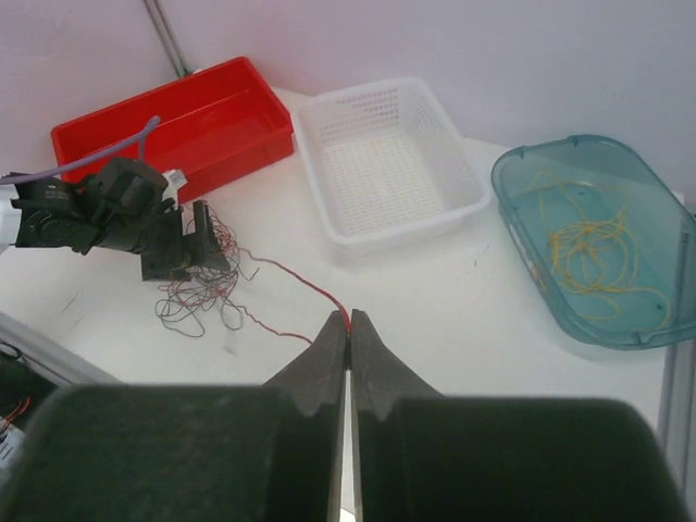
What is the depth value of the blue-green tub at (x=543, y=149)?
I'd say 74cm.
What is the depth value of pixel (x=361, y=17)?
I'd say 77cm.
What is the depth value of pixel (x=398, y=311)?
I'd say 68cm.
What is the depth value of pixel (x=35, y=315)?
I'd say 71cm.
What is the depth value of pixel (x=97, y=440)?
I'd say 3cm.
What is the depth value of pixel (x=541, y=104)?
I'd say 75cm.
